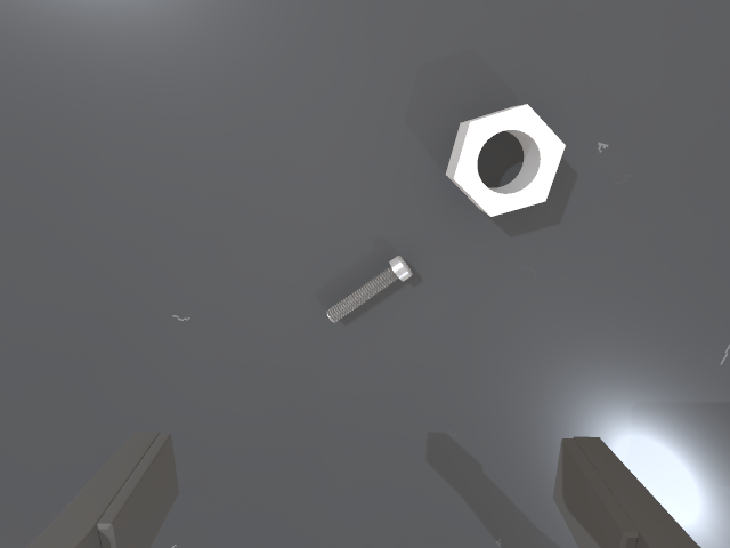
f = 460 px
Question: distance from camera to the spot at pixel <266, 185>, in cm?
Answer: approximately 17 centimeters

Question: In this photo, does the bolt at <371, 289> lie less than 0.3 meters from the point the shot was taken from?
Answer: yep

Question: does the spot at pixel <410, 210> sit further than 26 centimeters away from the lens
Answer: nope

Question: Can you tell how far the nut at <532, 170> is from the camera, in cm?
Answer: approximately 16 centimeters

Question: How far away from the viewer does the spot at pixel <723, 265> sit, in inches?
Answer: approximately 7 inches

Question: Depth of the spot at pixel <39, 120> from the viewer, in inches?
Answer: approximately 7 inches

